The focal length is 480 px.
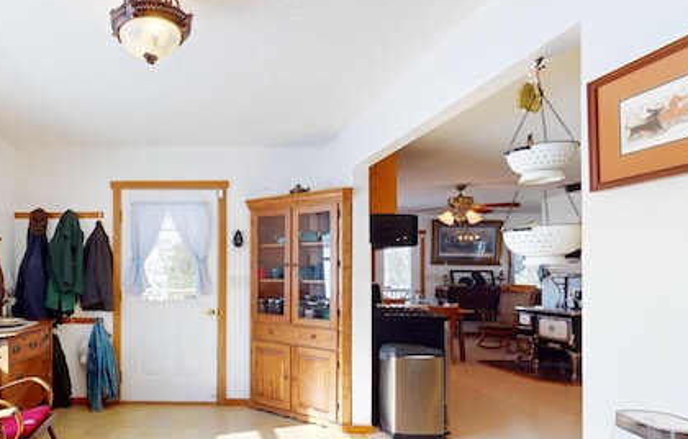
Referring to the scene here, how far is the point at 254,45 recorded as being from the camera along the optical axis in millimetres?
2445

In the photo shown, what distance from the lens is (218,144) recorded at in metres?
4.43

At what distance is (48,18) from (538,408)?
15.8 feet

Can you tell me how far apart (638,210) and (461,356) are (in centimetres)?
596

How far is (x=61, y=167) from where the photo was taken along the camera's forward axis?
14.2 ft

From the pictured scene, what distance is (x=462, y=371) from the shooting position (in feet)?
20.4

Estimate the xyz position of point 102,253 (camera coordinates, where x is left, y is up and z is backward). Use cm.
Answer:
(222, -31, -421)

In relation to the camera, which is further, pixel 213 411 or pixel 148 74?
pixel 213 411

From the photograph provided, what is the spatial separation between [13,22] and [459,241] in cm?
866

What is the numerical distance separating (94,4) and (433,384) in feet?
10.6

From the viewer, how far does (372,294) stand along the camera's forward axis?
163 inches

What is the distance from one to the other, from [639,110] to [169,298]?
13.1ft

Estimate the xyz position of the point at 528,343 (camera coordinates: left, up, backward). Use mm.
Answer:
(-2374, -1628, -6386)

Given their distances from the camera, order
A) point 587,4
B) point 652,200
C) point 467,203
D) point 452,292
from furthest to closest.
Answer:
point 452,292 > point 467,203 > point 587,4 > point 652,200

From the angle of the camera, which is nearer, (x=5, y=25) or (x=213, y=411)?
(x=5, y=25)

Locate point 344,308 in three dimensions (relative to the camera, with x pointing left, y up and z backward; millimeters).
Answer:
(4, -710, -3750)

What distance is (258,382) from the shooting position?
4.22 m

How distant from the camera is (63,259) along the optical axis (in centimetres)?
405

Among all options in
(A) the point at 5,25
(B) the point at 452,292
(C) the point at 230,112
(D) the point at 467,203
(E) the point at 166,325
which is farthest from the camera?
(B) the point at 452,292

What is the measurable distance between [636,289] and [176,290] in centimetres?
388

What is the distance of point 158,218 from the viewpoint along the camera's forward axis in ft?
14.4

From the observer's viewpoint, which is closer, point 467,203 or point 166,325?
point 166,325

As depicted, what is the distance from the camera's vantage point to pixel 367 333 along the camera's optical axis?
379cm
